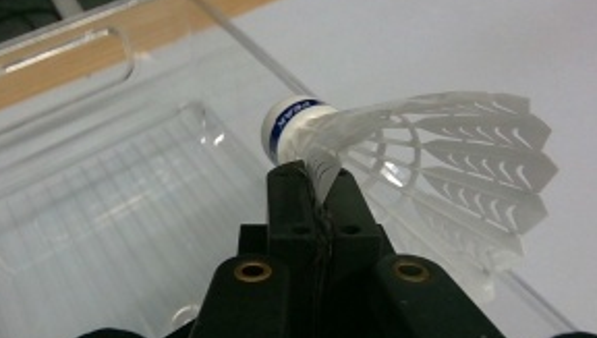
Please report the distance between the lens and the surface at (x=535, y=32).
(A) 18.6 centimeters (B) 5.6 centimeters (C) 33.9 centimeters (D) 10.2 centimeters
C
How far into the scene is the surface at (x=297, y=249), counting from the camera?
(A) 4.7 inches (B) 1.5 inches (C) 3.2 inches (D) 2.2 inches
C
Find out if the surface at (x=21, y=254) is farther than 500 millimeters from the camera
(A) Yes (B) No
B
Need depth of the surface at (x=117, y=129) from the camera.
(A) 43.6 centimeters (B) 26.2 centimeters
B
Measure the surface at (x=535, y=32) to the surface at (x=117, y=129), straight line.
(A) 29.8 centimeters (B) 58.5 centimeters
A
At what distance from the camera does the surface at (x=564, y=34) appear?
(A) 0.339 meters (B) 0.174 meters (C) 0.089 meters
A
